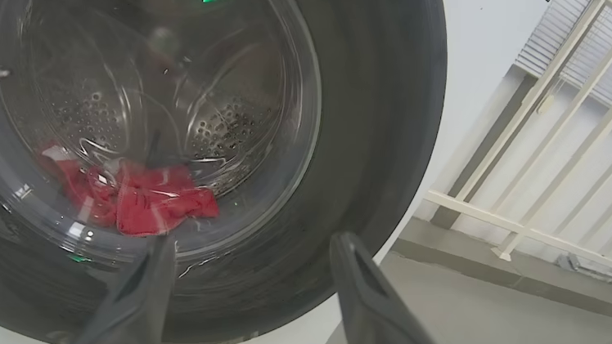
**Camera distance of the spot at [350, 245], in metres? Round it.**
Looks like 0.10 metres.

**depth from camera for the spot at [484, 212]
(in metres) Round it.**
Its depth is about 1.83 metres.

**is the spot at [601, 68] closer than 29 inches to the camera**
no

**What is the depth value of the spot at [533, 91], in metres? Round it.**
Roughly 1.73 metres from the viewpoint.

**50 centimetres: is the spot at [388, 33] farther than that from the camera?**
no

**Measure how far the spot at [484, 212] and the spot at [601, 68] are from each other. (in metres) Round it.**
~0.68 metres

